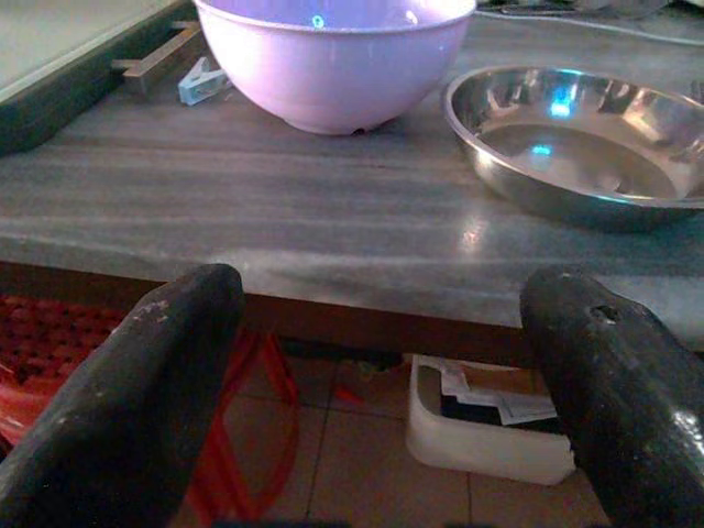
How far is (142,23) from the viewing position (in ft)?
1.01

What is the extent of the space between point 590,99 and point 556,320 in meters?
0.23

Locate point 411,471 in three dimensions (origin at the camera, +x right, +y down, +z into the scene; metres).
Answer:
(0.106, 0.390, 0.836)

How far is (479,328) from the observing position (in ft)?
0.58

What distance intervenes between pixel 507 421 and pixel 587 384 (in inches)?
25.76

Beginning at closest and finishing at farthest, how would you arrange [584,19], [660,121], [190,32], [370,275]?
1. [370,275]
2. [660,121]
3. [190,32]
4. [584,19]

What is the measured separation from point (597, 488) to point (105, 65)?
1.039ft

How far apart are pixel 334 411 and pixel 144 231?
30.86 inches

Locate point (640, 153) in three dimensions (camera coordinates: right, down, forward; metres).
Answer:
(0.155, -0.059, 0.242)

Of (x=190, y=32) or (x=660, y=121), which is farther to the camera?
(x=190, y=32)

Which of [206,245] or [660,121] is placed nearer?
[206,245]

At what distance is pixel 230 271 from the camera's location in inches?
3.90

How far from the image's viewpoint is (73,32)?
0.29 m

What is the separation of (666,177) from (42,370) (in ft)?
1.69

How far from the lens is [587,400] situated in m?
0.07

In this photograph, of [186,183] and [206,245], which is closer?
[206,245]

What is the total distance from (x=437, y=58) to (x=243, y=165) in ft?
0.35

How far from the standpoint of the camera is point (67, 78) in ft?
0.79

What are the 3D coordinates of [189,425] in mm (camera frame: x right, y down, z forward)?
(-26, 26, 72)

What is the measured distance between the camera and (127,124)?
0.25 m

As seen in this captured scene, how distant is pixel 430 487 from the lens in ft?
2.69

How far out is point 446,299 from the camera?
0.573 ft

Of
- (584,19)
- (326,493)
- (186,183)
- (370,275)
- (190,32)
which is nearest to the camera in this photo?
(370,275)
